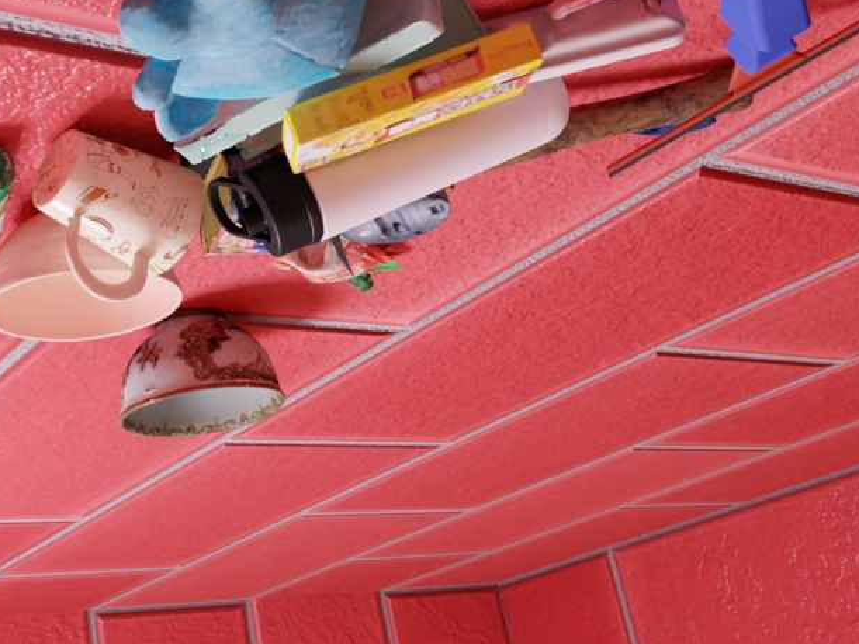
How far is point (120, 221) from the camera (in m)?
0.84
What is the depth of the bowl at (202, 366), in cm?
123.8
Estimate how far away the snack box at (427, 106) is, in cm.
76.6
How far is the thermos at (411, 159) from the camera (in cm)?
85.9
